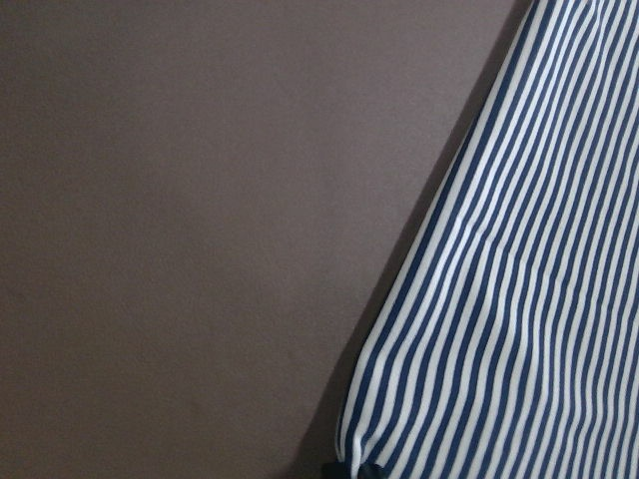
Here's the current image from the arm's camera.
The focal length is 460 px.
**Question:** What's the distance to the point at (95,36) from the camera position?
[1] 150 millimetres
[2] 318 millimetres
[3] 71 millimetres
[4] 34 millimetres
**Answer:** 1

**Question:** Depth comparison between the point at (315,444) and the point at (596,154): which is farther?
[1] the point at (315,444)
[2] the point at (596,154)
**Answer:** 2

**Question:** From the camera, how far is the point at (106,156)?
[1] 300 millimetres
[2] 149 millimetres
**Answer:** 2

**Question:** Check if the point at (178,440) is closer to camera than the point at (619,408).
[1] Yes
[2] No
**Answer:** 1

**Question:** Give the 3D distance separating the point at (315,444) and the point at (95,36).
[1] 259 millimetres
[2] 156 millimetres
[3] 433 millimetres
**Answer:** 2

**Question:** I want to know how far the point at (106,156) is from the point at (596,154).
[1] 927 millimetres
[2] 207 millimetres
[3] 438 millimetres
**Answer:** 2

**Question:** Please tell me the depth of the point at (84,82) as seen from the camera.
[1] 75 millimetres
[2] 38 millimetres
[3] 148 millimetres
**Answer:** 3

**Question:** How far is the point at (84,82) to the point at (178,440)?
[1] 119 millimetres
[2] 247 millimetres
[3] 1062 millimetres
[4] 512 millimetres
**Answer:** 1

